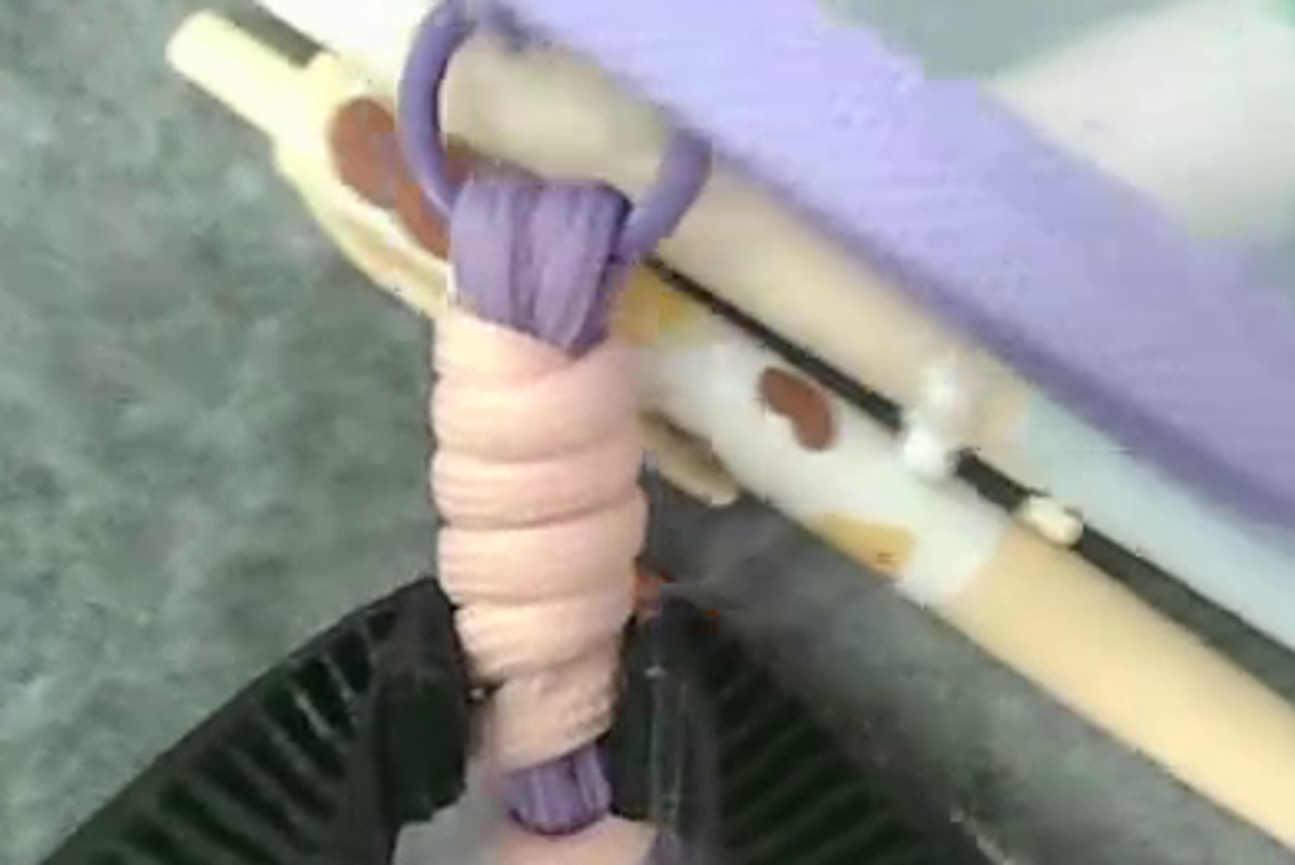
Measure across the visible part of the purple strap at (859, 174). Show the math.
Actual size ≈ 1.1 cm
Edge pixels: (825, 231), (922, 73)
Apparent size = sqrt((922 - 825)^2 + (231 - 73)^2) = 185 px
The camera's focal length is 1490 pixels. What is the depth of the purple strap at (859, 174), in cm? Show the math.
Distance = focal length * actual size / apparent size = 1490 * 1.1 / 185 = 8.9 cm
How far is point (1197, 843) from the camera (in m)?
0.143
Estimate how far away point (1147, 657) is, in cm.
12.9
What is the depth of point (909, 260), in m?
0.091
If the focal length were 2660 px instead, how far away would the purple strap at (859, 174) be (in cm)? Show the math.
Distance = focal length * actual size / apparent size = 2660 * 1.1 / 185 = 15.8 cm
